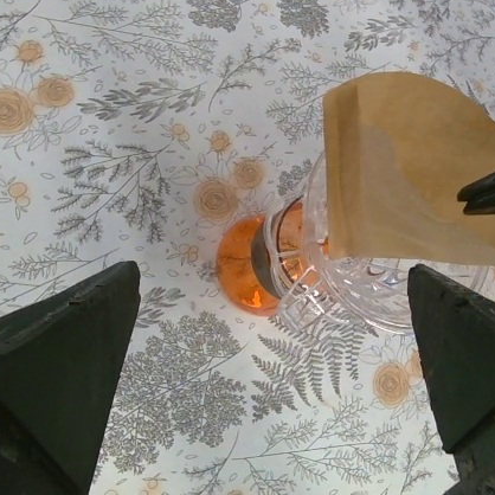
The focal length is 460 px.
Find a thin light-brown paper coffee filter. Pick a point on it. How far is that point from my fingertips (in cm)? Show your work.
Where the fingertips would meet: at (270, 275), depth: about 14.9 cm
Thin light-brown paper coffee filter: at (407, 140), depth: about 20.3 cm
Forward = object depth - fingertip depth = 20.3 - 14.9 = 5.4 cm
Right of the fingertips: about 6.0 cm
Down from the fingertips: about -5.2 cm
Straight-line distance = sqrt(forward^2 + right^2 + down^2) = sqrt(5.4^2 + 6.0^2 + (-5.2)^2) = 9.6 cm
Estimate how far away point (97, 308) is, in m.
0.115
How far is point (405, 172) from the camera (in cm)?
20.1
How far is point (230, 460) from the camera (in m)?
0.371
